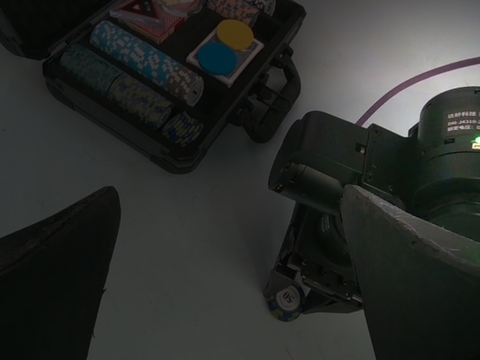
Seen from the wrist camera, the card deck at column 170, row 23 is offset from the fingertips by 0.080 m left.
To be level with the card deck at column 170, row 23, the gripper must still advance 0.359 m.
